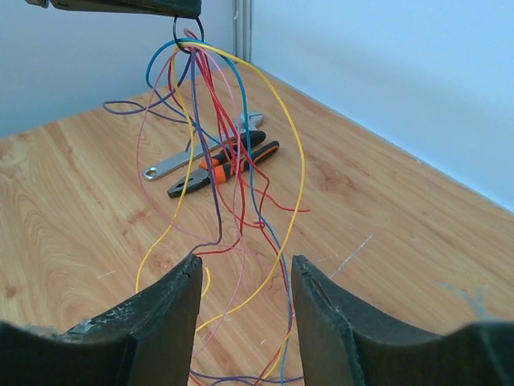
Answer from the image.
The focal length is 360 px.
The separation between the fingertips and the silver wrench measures 43.3 centimeters.
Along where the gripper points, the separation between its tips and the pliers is 31.0 centimeters.
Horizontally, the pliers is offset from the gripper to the left.
